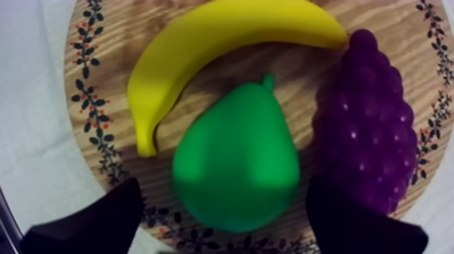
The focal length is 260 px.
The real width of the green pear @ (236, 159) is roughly 6.0cm.
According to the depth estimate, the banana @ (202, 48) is 13.6cm from the camera.
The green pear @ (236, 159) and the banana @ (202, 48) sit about 6.3cm from each other.
